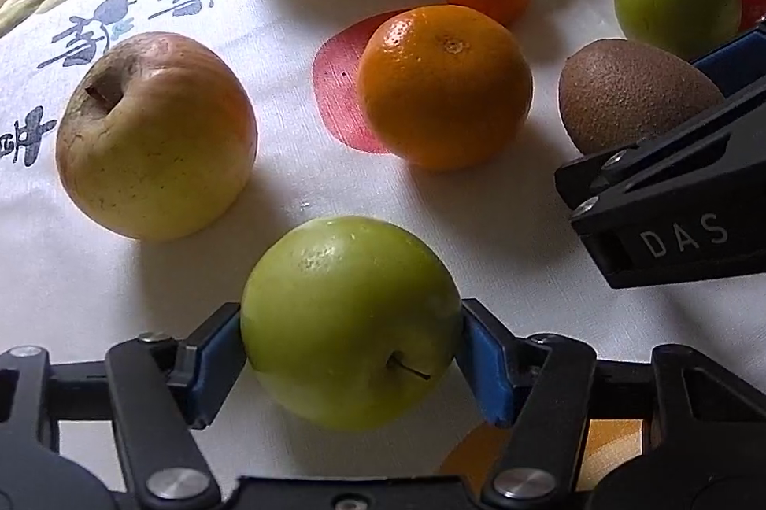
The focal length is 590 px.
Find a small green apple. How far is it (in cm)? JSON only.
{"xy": [349, 305], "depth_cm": 12.2}
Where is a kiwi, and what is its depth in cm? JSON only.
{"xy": [620, 93], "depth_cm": 16.7}
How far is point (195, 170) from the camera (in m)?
0.181
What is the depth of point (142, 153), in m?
0.172
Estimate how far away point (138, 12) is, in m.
0.331
